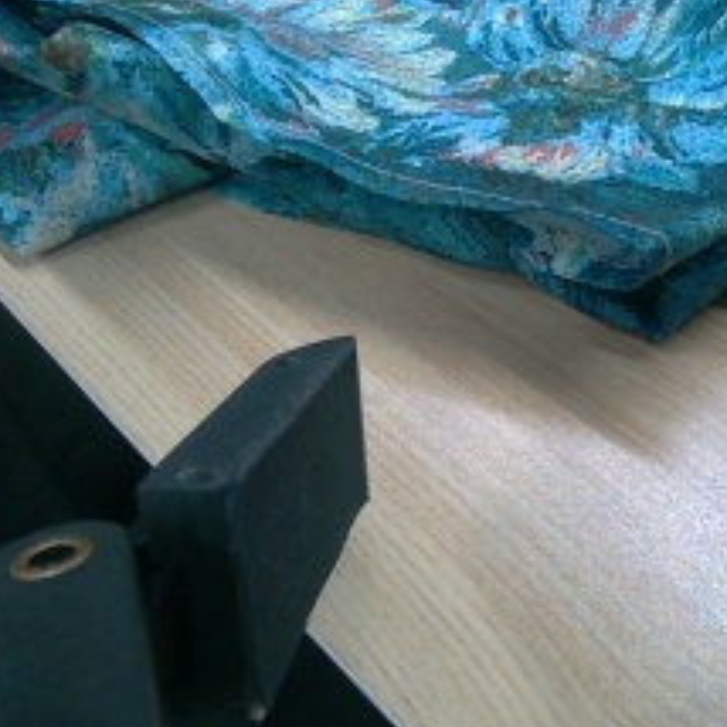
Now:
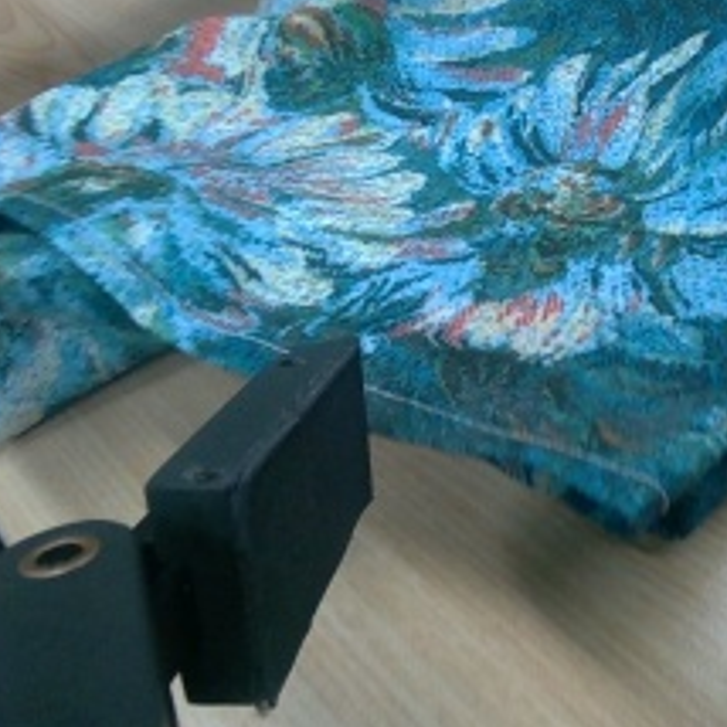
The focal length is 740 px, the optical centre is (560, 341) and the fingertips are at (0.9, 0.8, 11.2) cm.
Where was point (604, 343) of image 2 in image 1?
[614, 174]
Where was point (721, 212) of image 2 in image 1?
[716, 93]
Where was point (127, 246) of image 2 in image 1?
[207, 57]
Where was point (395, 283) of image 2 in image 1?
[433, 126]
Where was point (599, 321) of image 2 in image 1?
[610, 160]
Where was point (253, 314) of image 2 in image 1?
[313, 128]
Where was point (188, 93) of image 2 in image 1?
out of view
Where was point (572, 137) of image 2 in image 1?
[586, 31]
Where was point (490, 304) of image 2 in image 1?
[516, 146]
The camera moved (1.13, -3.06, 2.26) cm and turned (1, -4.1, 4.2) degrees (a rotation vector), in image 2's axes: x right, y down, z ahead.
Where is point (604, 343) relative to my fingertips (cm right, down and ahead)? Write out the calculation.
Match in image 1: (614, 174)
Lens distortion: small
Corrected for the turn = (614, 174) rotated by (-1, 4.1, -4.2) degrees = (655, 181)
Parallax in y = 181 - 343 = -162 px
Pixels from centre = 181 - 341 = -160 px
Depth = (focal length × move down - pixels from centre × move ahead) / parallax = (740 × (-3.06) - (-160) × 2.26) / (-162) = (-2264.4 - (-361.6)) / (-162) = -1902.8 / (-162) = 11.7 cm
Right of the camera = (x - centre x) × depth / focal length = (604 - 560) × 11.7 / 740 = 0.7 cm
Down from the camera = (y - centre y) × depth / focal length = (343 - 341) × 11.7 / 740 = 0.0 cm
From the fingertips = (right, down, depth) - fingertips = (0.7, 0.0, 11.7) - (0.9, 0.8, 11.2) = (-0.2, -0.8, 0.5) cm
Between the fingers? maybe
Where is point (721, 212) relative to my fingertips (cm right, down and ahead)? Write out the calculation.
Match in image 1: (716, 93)
Lens distortion: small
Corrected for the turn = (716, 93) rotated by (-1, 4.1, -4.2) degrees = (753, 90)
Parallax in y = 90 - 212 = -122 px
Pixels from centre = 90 - 341 = -251 px
Depth = (focal length × move down - pixels from centre × move ahead) / parallax = (740 × (-3.06) - (-251) × 2.26) / (-122) = (-2264.4 - (-567.26)) / (-122) = -1697.14 / (-122) = 13.9 cm
Right of the camera = (x - centre x) × depth / focal length = (721 - 560) × 13.9 / 740 = 3.0 cm
Down from the camera = (y - centre y) × depth / focal length = (212 - 341) × 13.9 / 740 = -2.4 cm
From the fingertips = (right, down, depth) - fingertips = (3.0, -2.4, 13.9) - (0.9, 0.8, 11.2) = (2.1, -3.2, 2.7) cm
Between the fingers? no
